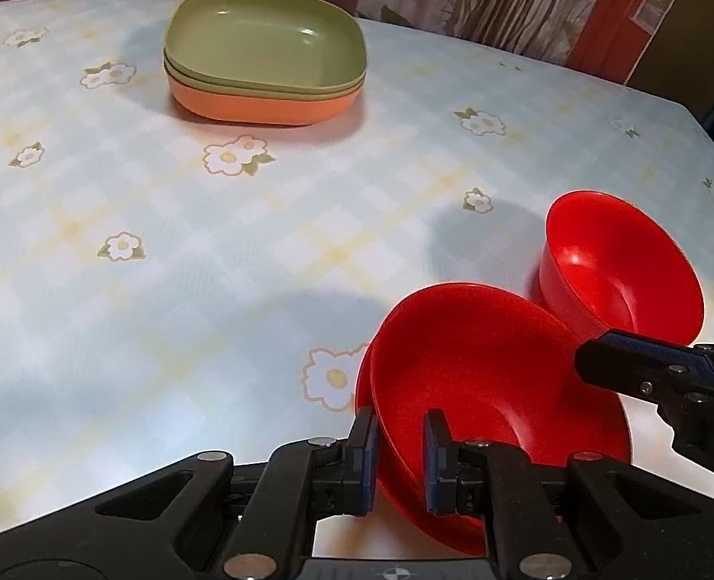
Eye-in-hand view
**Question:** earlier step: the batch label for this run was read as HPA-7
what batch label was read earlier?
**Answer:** the batch label was HPA-7.

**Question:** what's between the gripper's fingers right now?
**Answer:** the rim of a red bowl

**Question:** between the spot at pixel (x=372, y=110) and the red bowl @ (x=475, y=377) which is further from camera
**Answer:** spot at pixel (x=372, y=110)

**Question:** Say how much deeper the spot at pixel (x=295, y=165) sits than the spot at pixel (x=540, y=404). Give it in cm. Just the number.
**Answer:** 10

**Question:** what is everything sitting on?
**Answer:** a pale flowery checked cloth

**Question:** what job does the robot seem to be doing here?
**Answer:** sorting or stacking bowls

